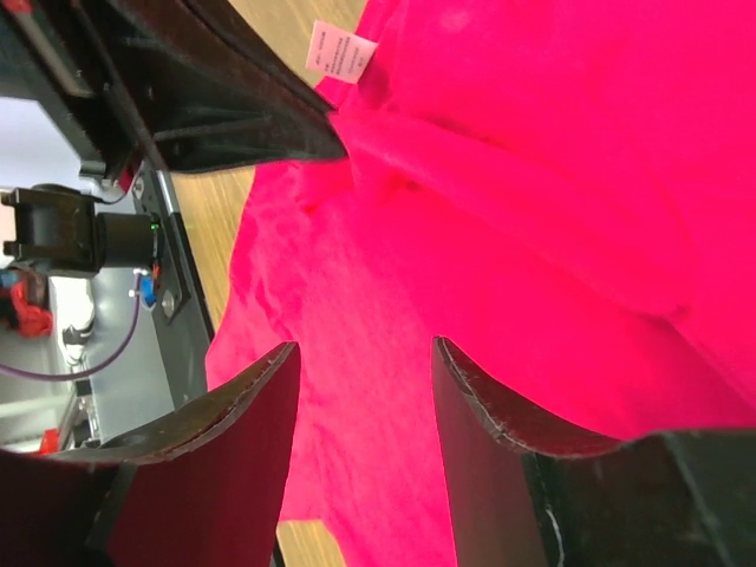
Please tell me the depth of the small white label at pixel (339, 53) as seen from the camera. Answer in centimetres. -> Roughly 25.6 cm.
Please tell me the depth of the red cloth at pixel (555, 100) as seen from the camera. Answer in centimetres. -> Roughly 18.4 cm.
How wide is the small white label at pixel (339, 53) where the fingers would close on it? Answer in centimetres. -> Roughly 2.4 cm.
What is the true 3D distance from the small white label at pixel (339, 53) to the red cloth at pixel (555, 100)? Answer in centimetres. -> Roughly 12.9 cm.
